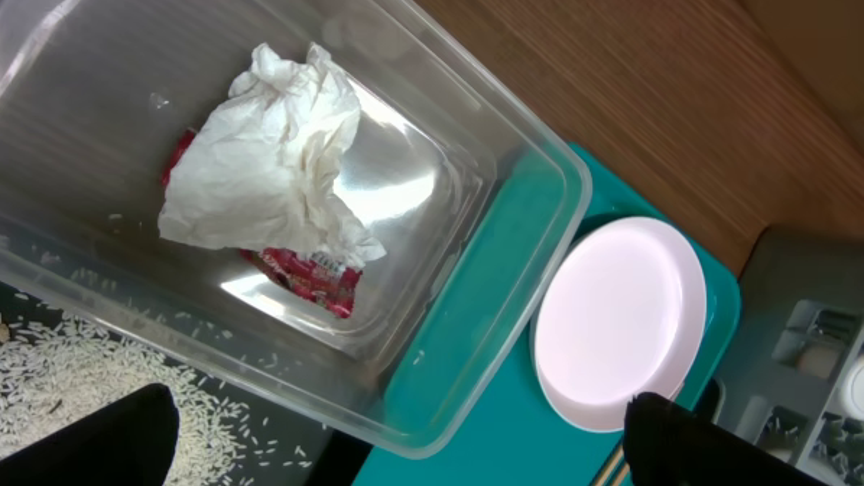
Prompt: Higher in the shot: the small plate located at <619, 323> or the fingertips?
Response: The small plate located at <619, 323> is higher in the shot.

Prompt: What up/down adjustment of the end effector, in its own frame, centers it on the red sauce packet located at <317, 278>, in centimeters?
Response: The gripper should go 6.7cm down.

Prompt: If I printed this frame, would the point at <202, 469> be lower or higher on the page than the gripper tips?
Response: In the frame, the point at <202, 469> appears lower than the gripper tips.

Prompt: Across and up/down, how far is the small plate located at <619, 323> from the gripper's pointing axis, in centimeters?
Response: It's 19.1cm right and 17.5cm down in the gripper's frame.

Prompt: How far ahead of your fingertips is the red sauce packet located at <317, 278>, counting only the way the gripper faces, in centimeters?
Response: Estimated 16.7cm.

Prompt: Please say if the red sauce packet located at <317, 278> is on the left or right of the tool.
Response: I'm going with left.

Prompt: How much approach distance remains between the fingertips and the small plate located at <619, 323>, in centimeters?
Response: Approx. 27.3cm.

